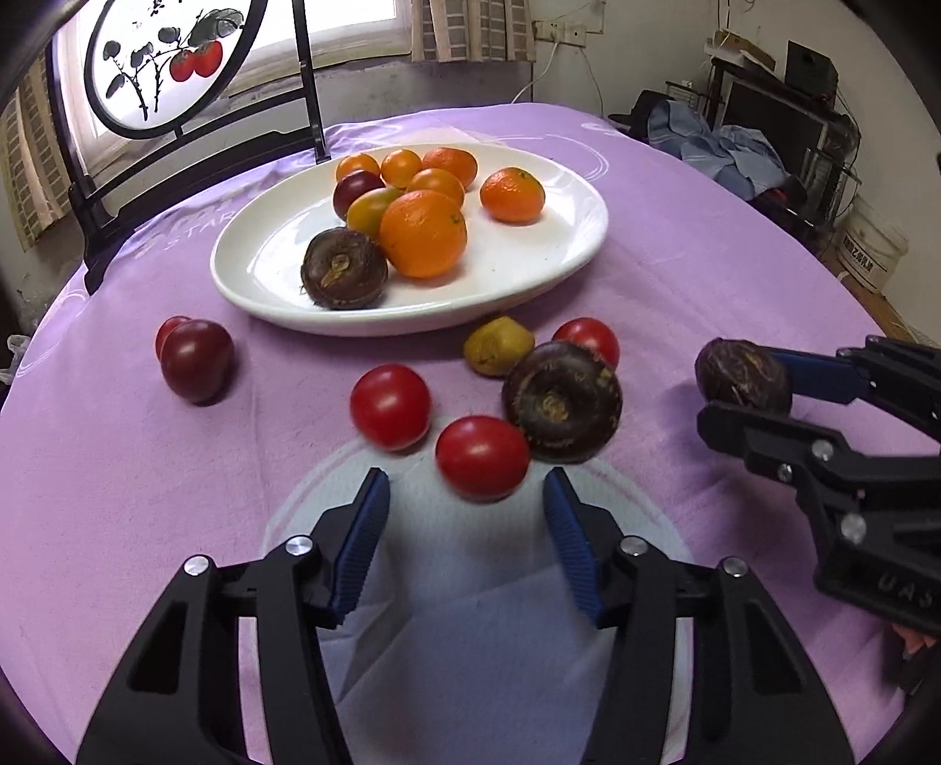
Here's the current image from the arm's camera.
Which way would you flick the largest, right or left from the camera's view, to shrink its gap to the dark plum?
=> left
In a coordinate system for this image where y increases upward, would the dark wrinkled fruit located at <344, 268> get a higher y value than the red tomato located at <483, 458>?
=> yes
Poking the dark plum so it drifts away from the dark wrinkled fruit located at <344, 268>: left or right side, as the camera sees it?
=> right
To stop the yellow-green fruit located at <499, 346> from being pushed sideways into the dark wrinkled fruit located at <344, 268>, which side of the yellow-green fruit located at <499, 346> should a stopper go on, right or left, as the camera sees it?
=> left
